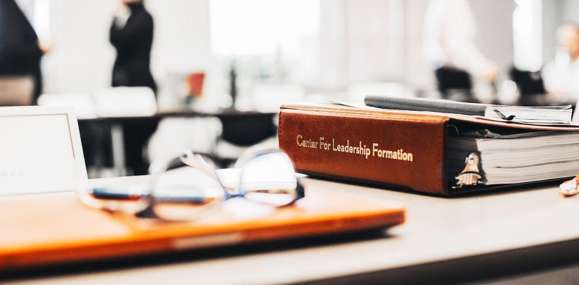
object width the binder spine located at x=368, y=147 = 83 mm.
